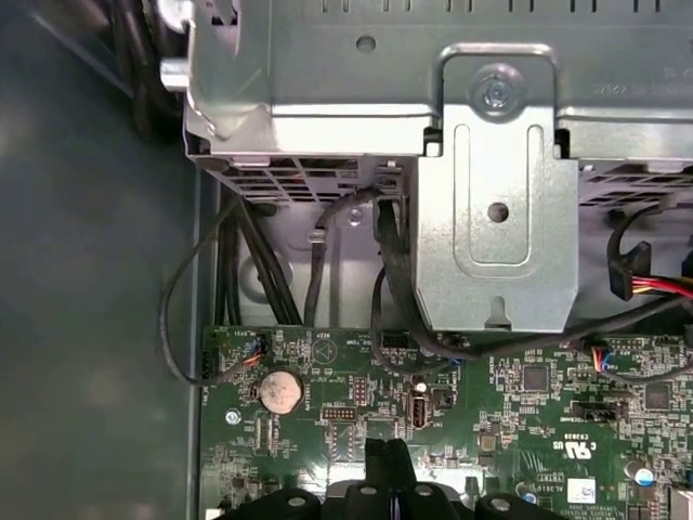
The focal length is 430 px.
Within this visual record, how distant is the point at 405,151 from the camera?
0.131 metres

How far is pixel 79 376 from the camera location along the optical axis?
12.4 centimetres

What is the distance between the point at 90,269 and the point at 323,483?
5.79 inches

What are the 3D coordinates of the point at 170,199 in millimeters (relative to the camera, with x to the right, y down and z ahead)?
(-74, -27, 179)

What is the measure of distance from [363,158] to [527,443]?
160 mm

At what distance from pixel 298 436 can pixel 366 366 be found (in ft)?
0.156

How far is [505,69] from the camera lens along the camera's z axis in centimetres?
12.9

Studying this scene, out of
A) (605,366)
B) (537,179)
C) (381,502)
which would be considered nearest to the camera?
(381,502)

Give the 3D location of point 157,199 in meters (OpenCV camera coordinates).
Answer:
(-0.075, -0.026, 0.169)

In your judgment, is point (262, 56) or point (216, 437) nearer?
point (262, 56)

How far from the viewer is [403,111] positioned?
0.131 metres

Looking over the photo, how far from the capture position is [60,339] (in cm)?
11.5

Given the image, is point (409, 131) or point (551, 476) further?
point (551, 476)

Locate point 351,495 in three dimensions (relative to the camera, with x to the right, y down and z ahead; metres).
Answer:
(0.001, 0.055, 0.102)

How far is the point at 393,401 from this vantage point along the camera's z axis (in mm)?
207

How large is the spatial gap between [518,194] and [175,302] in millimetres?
144

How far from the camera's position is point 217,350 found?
0.687 feet

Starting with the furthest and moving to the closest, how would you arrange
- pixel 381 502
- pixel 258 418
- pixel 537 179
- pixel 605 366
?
1. pixel 258 418
2. pixel 605 366
3. pixel 537 179
4. pixel 381 502

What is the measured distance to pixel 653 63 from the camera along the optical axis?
127 mm

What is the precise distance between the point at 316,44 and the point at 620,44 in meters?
0.092

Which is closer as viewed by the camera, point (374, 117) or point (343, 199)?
point (374, 117)

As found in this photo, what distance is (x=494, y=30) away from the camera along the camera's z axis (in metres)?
0.130

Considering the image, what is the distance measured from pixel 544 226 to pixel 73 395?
14.5 centimetres
